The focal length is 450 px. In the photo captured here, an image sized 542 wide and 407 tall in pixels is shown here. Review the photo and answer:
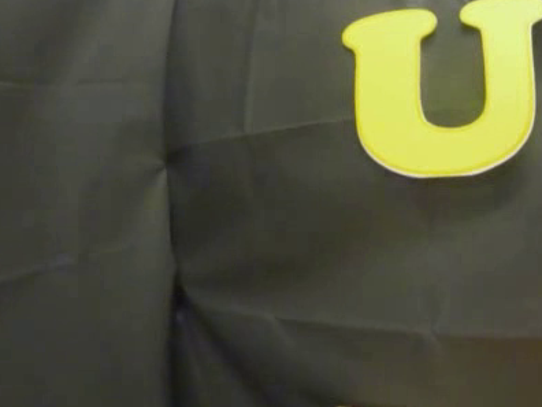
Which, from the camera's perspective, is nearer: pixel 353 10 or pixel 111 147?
pixel 353 10

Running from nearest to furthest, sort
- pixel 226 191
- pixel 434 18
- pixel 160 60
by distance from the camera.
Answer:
1. pixel 434 18
2. pixel 226 191
3. pixel 160 60

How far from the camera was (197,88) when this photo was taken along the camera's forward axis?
3.411 feet

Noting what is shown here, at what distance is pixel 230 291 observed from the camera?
3.000ft

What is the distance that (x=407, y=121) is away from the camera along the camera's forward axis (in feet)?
2.270

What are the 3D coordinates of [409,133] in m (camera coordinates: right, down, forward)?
(0.223, -0.132, 0.686)

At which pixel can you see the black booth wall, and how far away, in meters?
[472,276], 0.604 meters

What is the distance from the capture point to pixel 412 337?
2.172ft

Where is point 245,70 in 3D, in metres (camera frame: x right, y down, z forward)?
(-0.078, -0.327, 0.951)

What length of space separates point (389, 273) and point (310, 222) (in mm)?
184

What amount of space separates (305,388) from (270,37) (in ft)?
2.712

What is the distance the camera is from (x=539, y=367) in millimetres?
531

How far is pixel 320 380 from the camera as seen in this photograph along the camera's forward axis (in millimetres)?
779

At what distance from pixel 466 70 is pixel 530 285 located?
421 millimetres

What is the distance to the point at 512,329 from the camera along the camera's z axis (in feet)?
1.839

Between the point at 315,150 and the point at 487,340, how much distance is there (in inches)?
19.08

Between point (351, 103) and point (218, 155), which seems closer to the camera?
point (351, 103)

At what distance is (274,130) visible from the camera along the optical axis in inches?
34.51
